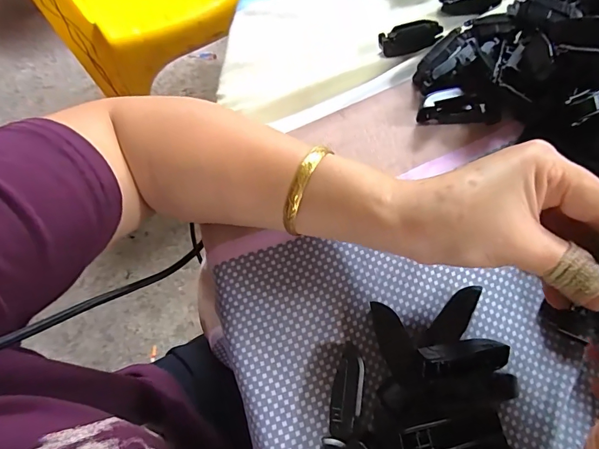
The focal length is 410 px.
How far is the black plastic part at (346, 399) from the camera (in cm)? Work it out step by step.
Opposite edges: (352, 345), (341, 441)
Real size ≈ 5.8 cm
Size in the image = √((352 - 341)² + (441 - 345)²) = 97 px
Distance = focal length × real size / size in the image = 410 × 5.8 / 97 = 24.5 cm
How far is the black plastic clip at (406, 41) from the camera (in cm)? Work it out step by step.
Opposite edges: (379, 47), (443, 28)
Real size ≈ 5.2 cm
Size in the image = √((443 - 379)² + (47 - 28)²) = 67 px
Distance = focal length × real size / size in the image = 410 × 5.2 / 67 = 31.8 cm
